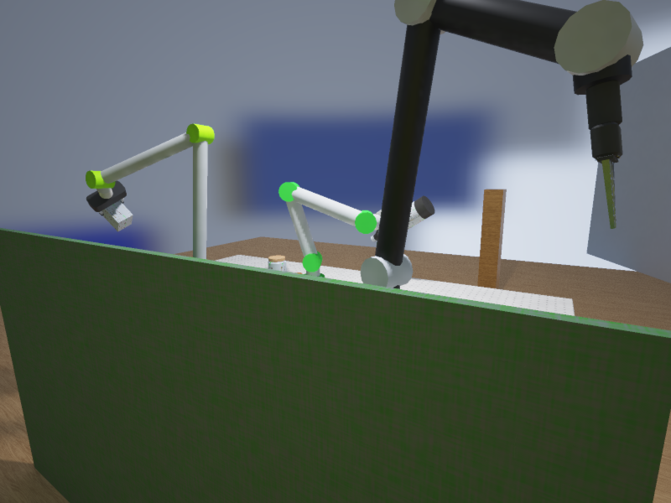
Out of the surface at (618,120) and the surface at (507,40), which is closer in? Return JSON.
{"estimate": "surface at (618,120)"}
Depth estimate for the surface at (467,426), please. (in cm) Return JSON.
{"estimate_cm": 42.0}
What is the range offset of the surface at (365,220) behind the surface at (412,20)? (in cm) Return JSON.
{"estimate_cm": 47.9}
